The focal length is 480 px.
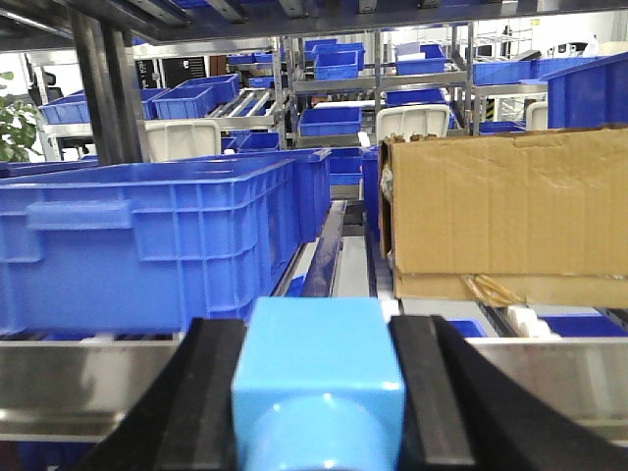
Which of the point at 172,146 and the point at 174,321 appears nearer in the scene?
the point at 174,321

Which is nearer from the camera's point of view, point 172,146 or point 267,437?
point 267,437

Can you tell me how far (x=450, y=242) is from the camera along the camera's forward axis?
21.05 inches

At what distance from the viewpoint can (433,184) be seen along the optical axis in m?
0.54

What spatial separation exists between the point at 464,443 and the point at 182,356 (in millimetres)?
53

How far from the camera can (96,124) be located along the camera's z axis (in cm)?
100.6

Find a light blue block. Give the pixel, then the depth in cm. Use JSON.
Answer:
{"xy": [320, 392], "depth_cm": 8.5}

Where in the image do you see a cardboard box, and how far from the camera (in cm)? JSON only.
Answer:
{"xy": [505, 211], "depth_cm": 52.8}

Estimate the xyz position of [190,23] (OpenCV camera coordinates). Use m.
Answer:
(-0.269, -0.434, 1.067)

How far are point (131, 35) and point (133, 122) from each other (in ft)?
0.59

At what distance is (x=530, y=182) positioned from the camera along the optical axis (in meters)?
0.52

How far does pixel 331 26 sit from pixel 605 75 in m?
0.57

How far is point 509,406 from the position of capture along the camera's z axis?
7.7cm

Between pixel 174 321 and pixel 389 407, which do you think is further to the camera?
pixel 174 321

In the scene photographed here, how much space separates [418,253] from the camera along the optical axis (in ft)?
1.82

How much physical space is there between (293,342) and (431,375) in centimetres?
2.7

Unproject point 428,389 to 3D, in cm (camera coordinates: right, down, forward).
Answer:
(2.0, 3.0, 8.7)

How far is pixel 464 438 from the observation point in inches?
3.08

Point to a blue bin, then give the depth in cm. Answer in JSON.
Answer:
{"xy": [146, 236], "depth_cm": 48.0}

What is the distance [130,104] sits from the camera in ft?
3.33
